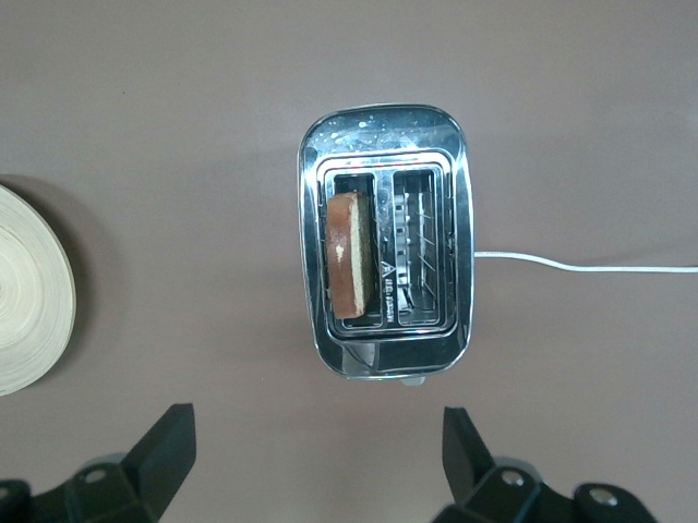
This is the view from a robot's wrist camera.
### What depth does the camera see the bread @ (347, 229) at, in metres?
The depth is 0.327 metres.

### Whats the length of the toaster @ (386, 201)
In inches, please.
9.7 inches.

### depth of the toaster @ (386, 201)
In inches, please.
14.7 inches from the camera.

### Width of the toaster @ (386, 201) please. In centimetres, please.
The toaster @ (386, 201): about 15.3 centimetres.

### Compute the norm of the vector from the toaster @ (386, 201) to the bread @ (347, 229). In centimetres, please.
Around 6.5 centimetres, point to point.

